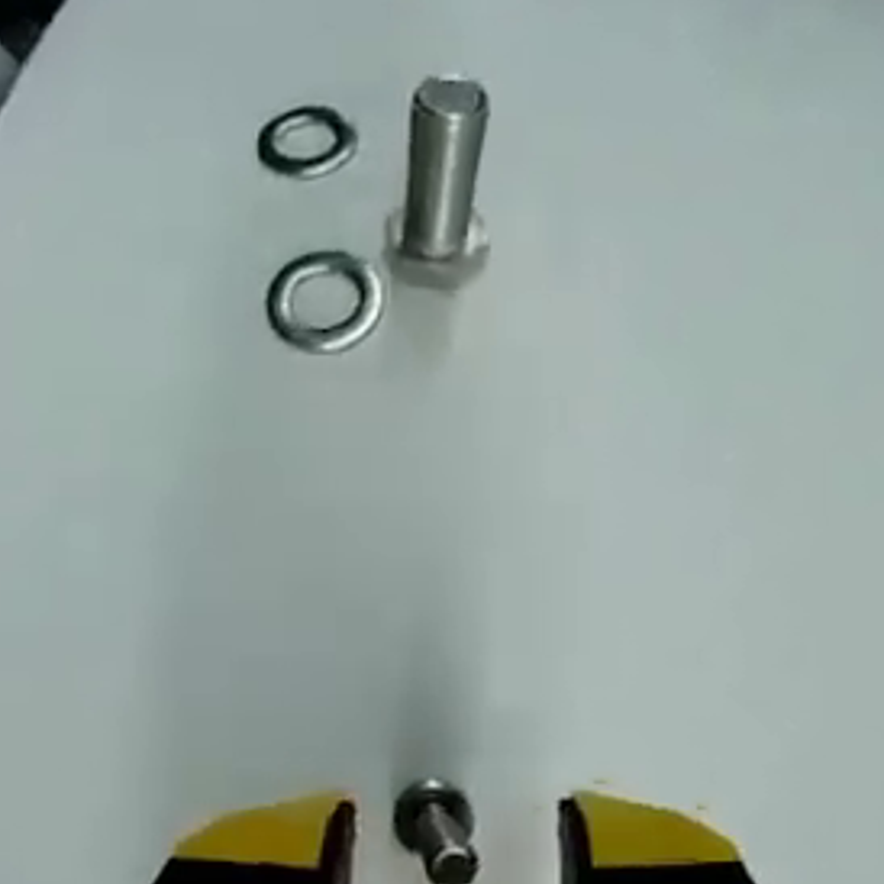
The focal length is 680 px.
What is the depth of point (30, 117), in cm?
22.8
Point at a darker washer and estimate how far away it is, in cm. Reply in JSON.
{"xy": [308, 140], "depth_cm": 22.5}
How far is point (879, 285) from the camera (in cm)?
22.6
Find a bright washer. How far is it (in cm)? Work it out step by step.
Location: (327, 301)
Endpoints: (266, 301), (385, 301)
Size in the image = 385 - 266 = 119 px
True size ≈ 3.8 cm
Depth = focal length * true size / size in the image = 680 * 3.8 / 119 = 21.7 cm
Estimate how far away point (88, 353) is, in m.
0.198
